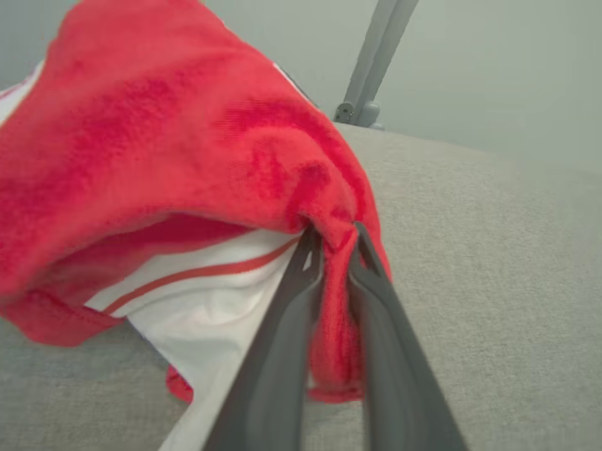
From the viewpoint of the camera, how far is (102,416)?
0.469 ft

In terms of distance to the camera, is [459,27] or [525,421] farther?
[459,27]

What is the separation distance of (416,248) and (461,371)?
0.307 ft

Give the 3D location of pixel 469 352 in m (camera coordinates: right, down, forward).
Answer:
(0.114, 0.087, 0.200)

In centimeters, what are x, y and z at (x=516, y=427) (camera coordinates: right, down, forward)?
(13.3, 12.6, 17.7)

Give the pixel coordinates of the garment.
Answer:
(130, 143)

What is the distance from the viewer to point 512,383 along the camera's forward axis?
0.192 meters

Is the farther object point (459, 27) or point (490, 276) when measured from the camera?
point (459, 27)

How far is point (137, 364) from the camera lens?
15.8 cm

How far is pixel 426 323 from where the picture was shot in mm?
205

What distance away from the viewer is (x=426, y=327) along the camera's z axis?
204mm

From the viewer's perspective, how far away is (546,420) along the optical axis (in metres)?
0.183

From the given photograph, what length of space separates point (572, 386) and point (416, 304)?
12.9 cm

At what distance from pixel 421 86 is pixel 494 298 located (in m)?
0.484

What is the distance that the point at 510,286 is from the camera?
243mm

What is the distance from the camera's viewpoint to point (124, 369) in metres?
0.155

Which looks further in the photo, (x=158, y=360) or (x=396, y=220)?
(x=396, y=220)

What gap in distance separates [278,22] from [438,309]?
0.448 metres
